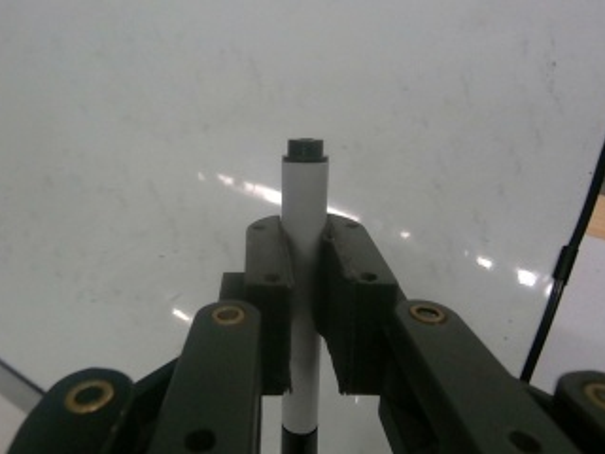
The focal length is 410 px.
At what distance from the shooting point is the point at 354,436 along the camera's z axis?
158 millimetres

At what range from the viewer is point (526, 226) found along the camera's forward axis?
0.156 m

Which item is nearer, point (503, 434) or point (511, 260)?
point (503, 434)

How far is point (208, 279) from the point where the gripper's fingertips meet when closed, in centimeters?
8.3

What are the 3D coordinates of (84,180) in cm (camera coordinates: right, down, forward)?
(-11.7, -2.5, 20.9)

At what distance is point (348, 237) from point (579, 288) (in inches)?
11.34

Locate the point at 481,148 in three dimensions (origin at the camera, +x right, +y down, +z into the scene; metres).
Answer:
(0.068, -0.030, 0.164)

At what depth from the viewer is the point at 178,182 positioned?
0.639 feet

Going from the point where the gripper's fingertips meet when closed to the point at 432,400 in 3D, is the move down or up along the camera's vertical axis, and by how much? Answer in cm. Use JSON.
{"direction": "down", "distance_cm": 1.7}

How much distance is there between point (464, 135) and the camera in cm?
16.7

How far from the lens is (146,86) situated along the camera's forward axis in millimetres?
209

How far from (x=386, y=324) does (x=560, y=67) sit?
0.143 m

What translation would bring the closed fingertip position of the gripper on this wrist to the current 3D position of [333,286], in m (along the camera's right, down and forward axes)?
(0.007, 0.005, -0.030)

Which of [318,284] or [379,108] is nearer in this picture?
[318,284]

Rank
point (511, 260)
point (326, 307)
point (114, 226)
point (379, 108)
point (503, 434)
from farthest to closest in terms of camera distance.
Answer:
1. point (114, 226)
2. point (379, 108)
3. point (511, 260)
4. point (326, 307)
5. point (503, 434)

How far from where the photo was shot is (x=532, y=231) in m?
0.156

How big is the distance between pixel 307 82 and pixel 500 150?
0.085 metres

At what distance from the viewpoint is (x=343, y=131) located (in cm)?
17.9

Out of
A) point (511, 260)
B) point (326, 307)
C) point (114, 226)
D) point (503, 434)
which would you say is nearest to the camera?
point (503, 434)

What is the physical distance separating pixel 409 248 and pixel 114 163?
151 mm

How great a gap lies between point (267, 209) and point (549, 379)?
20.1 centimetres

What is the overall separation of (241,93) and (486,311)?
0.459 feet

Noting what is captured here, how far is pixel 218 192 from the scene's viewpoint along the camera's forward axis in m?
0.188

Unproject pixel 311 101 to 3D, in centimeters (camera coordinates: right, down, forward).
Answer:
(0.3, -5.6, 18.5)

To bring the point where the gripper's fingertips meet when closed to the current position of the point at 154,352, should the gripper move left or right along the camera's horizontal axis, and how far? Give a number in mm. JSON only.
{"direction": "left", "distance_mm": 67}

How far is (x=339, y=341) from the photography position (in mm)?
78

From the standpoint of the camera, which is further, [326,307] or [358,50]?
[358,50]
